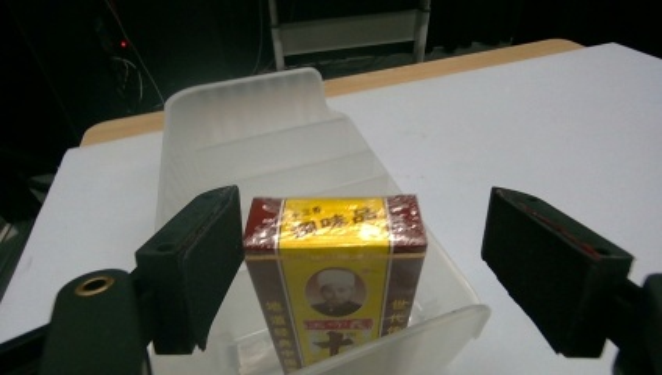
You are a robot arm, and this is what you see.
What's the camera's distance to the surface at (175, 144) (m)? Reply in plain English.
Approximately 0.223 m.
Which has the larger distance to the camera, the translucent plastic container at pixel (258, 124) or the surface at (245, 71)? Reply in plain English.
The surface at (245, 71), it's more distant.
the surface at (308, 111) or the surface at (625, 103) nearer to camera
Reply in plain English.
Should be the surface at (308, 111).
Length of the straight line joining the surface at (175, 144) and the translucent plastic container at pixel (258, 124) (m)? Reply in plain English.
The distance is about 0.085 m.
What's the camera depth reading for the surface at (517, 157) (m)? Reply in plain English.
Its depth is about 0.331 m.
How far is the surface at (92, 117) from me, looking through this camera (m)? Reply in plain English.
1.162 m, roughly.
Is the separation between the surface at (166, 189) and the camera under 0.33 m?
Yes.
